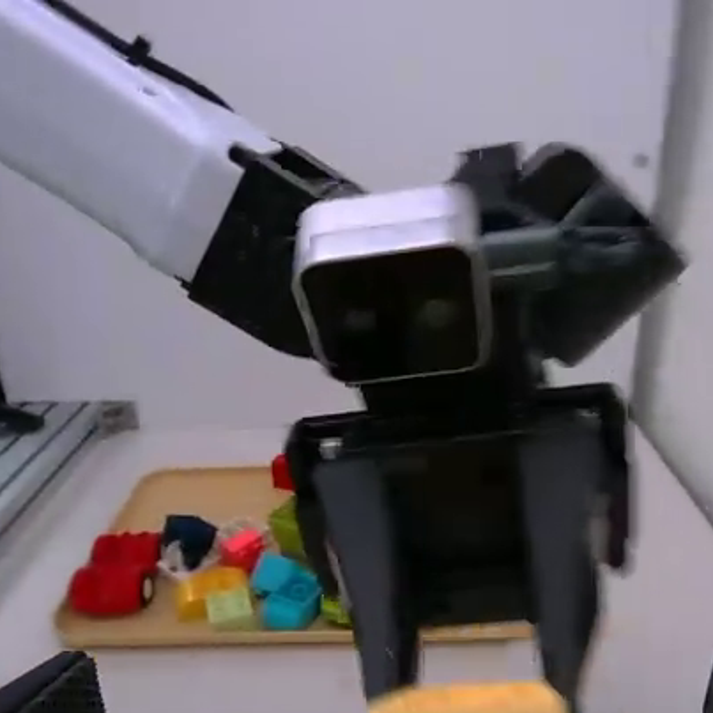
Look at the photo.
Hey, can you tell me if the two-by-two yellow brick at 211,593 is narrower than 8.5 centimetres?
yes
To sit in the horizontal centre of the image, should the two-by-two yellow brick at 211,593 move right or left?
right
